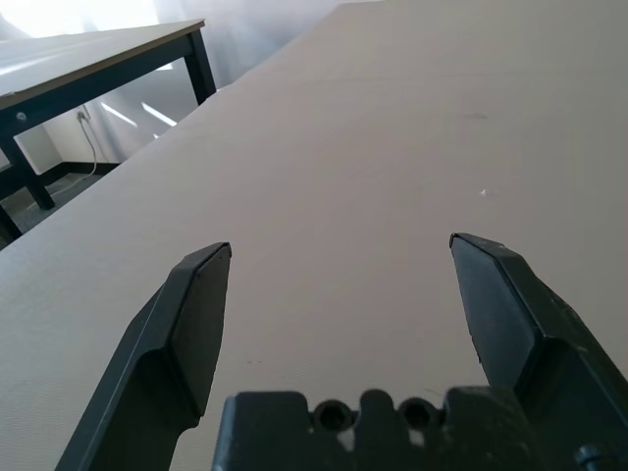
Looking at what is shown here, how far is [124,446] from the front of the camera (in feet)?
0.228

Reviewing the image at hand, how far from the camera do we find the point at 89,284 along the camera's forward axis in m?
0.221

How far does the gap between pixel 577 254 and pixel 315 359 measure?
14.0 centimetres

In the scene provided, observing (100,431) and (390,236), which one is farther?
(390,236)

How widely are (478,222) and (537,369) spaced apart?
15.3cm

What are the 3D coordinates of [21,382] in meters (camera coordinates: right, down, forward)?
(-0.130, 0.065, 0.172)

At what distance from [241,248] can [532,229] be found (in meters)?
0.163

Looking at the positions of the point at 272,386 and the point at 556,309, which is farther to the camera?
the point at 272,386

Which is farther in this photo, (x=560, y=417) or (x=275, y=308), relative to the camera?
(x=275, y=308)

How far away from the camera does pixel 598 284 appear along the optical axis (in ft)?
0.575

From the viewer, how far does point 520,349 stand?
84mm

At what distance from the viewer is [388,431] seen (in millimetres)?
60

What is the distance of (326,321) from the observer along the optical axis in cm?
17.7

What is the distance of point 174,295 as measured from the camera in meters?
0.092

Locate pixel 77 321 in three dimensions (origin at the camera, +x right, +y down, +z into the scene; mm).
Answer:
(-122, 44, 198)

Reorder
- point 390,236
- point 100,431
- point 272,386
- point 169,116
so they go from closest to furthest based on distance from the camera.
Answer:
point 100,431, point 272,386, point 390,236, point 169,116

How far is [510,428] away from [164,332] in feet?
0.217

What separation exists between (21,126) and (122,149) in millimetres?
1718

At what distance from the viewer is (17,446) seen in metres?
0.148

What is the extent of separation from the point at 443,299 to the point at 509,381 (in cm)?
9.3

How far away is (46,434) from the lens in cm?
15.0

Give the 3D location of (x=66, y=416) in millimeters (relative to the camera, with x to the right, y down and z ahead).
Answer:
(-100, 73, 155)

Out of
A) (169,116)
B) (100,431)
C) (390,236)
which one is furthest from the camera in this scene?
(169,116)
